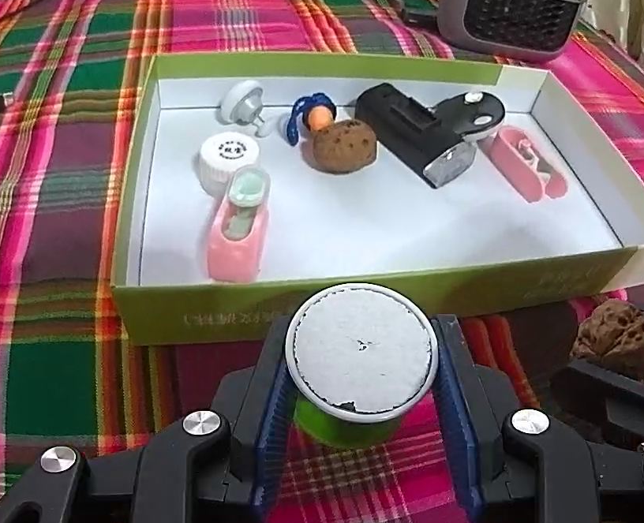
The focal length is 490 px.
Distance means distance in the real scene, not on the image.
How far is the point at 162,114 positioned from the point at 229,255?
12.0 centimetres

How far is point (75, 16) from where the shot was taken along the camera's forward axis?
31.7 cm

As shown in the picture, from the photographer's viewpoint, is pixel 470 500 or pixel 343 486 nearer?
pixel 470 500

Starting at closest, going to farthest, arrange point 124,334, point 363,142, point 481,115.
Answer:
1. point 124,334
2. point 363,142
3. point 481,115

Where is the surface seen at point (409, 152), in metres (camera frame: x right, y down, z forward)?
(0.044, -0.055, 0.238)

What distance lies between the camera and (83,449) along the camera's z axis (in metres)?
0.142

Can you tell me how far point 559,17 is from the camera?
1.000ft

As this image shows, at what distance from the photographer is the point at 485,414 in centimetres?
8.3

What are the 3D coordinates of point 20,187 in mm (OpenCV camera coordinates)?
(-148, -32, 204)

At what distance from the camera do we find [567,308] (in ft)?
0.651

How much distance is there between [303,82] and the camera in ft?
0.823

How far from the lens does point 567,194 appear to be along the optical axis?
0.246 metres

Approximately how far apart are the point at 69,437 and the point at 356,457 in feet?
0.322

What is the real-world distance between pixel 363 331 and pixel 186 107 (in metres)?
0.192

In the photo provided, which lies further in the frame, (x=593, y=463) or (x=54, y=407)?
(x=54, y=407)

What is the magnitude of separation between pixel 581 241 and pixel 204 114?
211mm

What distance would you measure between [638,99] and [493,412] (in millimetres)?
401

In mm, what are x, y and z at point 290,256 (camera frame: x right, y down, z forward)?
(-13, -2, 201)

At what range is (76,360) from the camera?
16.0 cm

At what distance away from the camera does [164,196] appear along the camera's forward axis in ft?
0.692

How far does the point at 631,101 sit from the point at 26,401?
1.525 ft

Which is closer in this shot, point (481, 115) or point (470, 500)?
point (470, 500)

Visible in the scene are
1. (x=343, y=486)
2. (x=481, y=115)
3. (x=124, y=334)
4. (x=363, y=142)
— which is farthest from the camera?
(x=481, y=115)
